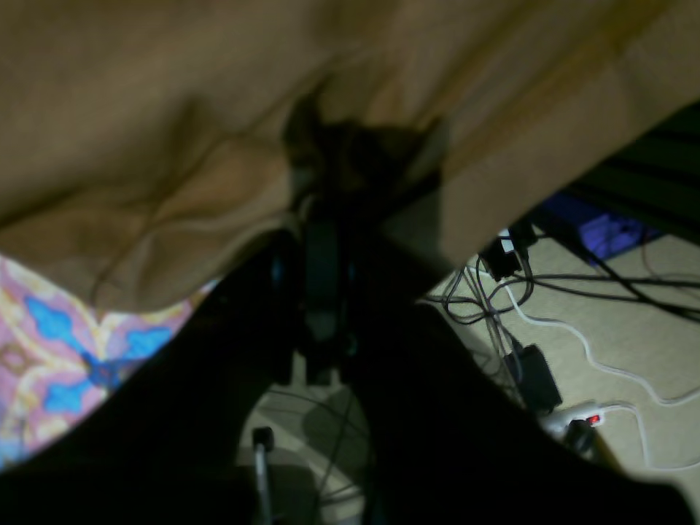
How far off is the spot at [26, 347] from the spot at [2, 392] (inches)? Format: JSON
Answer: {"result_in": 0.9}
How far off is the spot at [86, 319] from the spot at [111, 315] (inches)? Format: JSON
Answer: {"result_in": 0.3}
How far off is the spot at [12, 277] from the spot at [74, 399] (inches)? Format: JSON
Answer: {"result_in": 1.8}
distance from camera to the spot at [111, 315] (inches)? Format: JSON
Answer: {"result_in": 4.5}
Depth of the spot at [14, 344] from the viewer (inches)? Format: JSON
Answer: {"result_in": 4.5}
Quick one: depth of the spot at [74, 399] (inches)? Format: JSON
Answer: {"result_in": 4.9}
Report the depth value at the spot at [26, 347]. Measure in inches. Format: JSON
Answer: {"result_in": 4.6}
